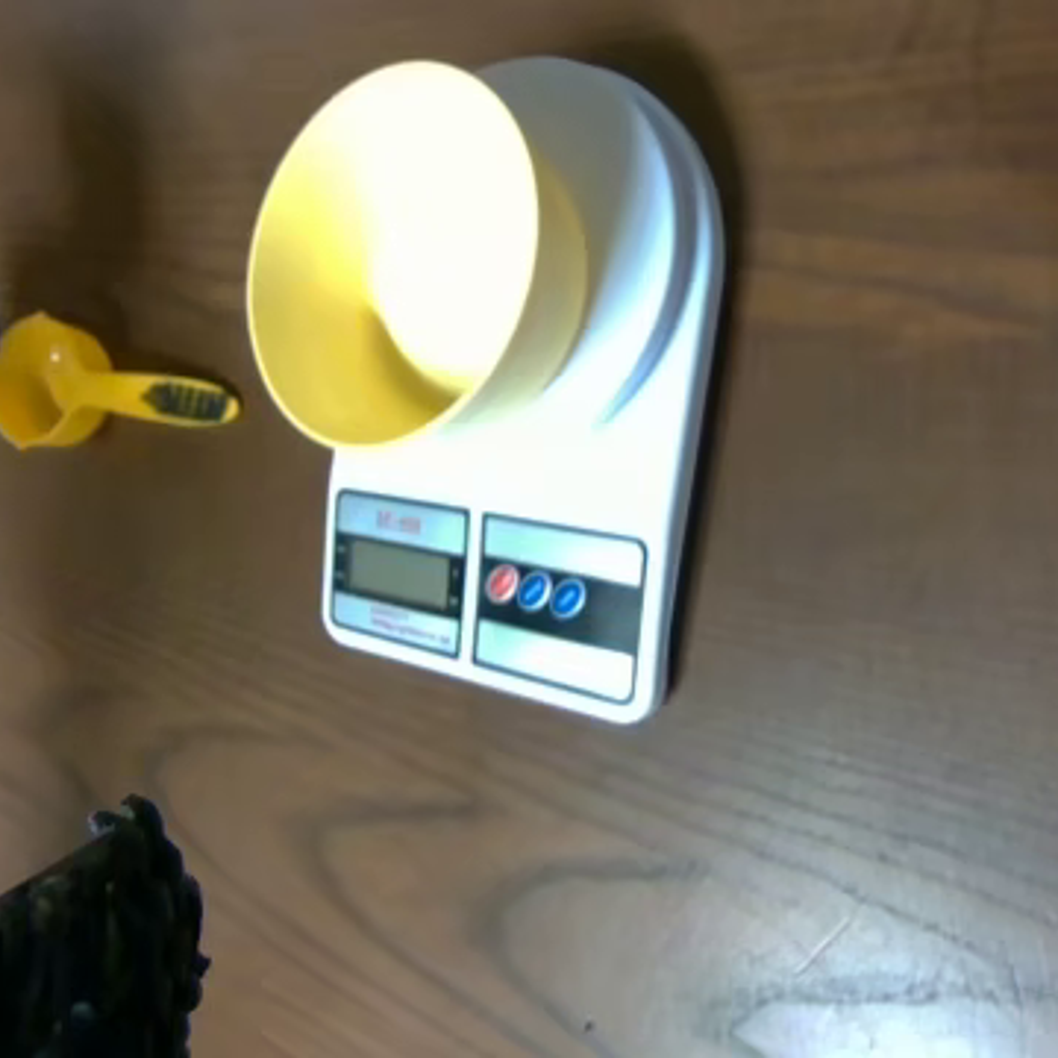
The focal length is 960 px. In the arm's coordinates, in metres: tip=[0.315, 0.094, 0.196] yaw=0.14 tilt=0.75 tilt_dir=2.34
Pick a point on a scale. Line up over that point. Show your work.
Scale: pixel (504, 524)
Where the gripper would land: (974, 744)
Offset right in the image ≈ -0.151 m
Offset up in the image ≈ 0.070 m
Image right, in the arm's axes = (cos(yaw), sin(yaw)) = (cos(0.14), sin(0.14)) = (0.990, 0.140)
Image up, in the arm's axes = (-sin(yaw), cos(yaw)) = (-0.140, 0.990)
Move = offset right * image right + offset up * image up = -0.151 * (0.990, 0.140) + 0.070 * (-0.140, 0.990) = (-0.159, 0.048) m
Target = tip + move = (0.315, 0.094) + (-0.159, 0.048) = (0.156, 0.142) m
Distance to move = sqrt((-0.159)^2 + 0.048^2) = 0.166 m
Lined up before moving (within 0.02 m)? 0.166 >= 0.02, so no
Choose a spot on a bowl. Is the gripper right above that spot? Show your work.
Bowl: pixel (418, 245)
Where the gripper would land: (974, 744)
Offset right in the image ≈ -0.169 m
Offset up in the image ≈ 0.166 m
Image right, in the arm's axes = (cos(yaw), sin(yaw)) = (cos(0.14), sin(0.14)) = (0.990, 0.140)
Image up, in the arm's axes = (-sin(yaw), cos(yaw)) = (-0.140, 0.990)
Move = offset right * image right + offset up * image up = -0.169 * (0.990, 0.140) + 0.166 * (-0.140, 0.990) = (-0.191, 0.141) m
Target = tip + move = (0.315, 0.094) + (-0.191, 0.141) = (0.124, 0.235) m
Distance to move = sqrt((-0.191)^2 + 0.141^2) = 0.237 m
Lined up (within 0.02 m)? 0.237 >= 0.02, so no
